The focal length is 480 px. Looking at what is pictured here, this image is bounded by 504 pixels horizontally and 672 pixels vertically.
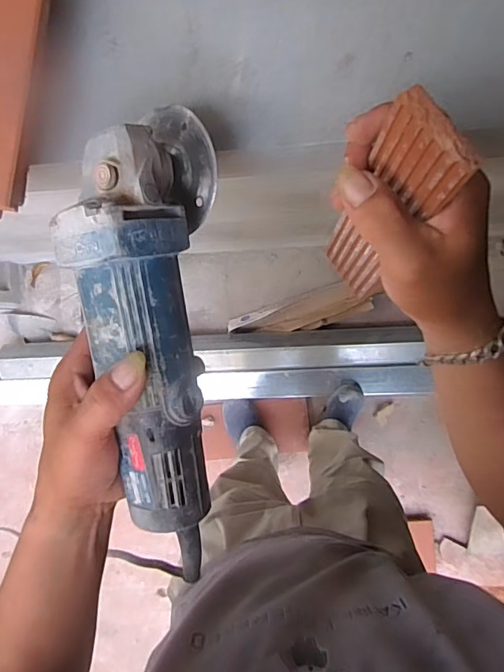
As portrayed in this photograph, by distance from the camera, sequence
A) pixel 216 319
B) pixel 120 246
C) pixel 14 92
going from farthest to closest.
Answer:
1. pixel 216 319
2. pixel 14 92
3. pixel 120 246

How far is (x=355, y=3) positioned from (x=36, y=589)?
465 mm

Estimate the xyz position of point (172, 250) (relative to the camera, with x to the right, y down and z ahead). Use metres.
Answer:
(-0.048, -0.051, 0.287)

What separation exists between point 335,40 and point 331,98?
43 millimetres

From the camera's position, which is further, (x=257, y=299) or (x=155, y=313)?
(x=257, y=299)

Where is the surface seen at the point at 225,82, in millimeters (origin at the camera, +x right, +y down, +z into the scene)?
(-20, -194, 361)

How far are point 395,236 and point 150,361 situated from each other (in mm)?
153

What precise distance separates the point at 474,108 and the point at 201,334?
1101 mm

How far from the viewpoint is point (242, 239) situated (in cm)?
136.2

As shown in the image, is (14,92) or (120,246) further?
(14,92)

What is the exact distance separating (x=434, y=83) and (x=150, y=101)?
0.694ft

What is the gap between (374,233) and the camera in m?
0.245

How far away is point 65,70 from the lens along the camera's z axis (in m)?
0.363

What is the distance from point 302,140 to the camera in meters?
0.364

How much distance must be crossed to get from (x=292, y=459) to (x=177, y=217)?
123.1 cm

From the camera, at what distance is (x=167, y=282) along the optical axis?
286 mm

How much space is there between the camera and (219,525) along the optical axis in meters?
0.663

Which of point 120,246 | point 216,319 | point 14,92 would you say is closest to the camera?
point 120,246

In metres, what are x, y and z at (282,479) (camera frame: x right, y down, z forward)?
(0.089, 0.418, 1.412)

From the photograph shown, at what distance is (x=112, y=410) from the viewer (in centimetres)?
26.7

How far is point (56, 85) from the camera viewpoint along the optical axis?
35.9 centimetres

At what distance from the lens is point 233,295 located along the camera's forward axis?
1.371 meters

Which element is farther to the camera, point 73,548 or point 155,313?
point 73,548
